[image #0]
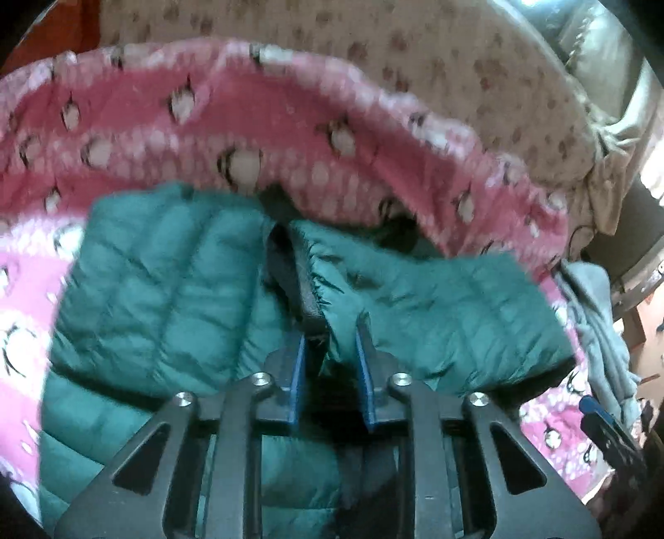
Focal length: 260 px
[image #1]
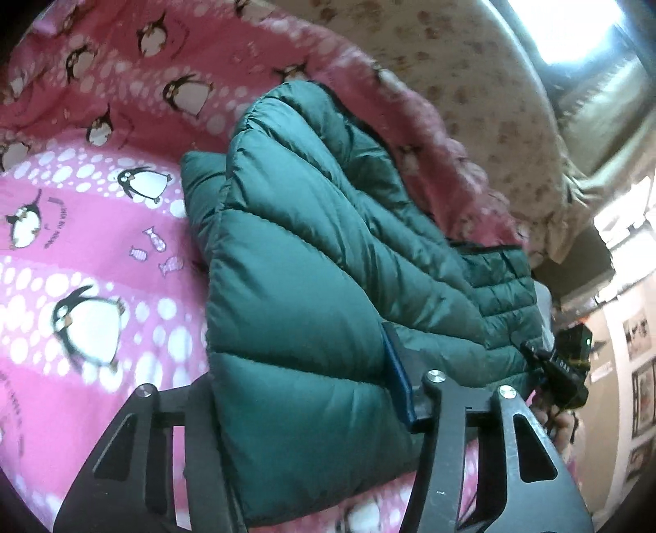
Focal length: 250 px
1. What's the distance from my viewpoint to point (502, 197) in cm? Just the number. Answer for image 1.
43.1
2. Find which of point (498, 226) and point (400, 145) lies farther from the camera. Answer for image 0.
point (498, 226)
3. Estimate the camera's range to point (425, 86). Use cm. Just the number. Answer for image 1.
27.6
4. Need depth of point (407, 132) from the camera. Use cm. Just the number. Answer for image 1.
28.4
